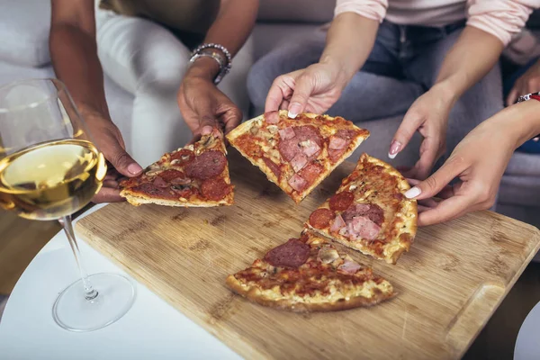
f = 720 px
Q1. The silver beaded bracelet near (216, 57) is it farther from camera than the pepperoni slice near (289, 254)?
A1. Yes.

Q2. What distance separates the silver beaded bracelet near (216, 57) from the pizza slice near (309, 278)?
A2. 51.6 cm.

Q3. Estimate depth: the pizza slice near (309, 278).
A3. 73.1 cm.

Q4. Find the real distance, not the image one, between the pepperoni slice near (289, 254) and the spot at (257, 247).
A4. 5.4 cm.

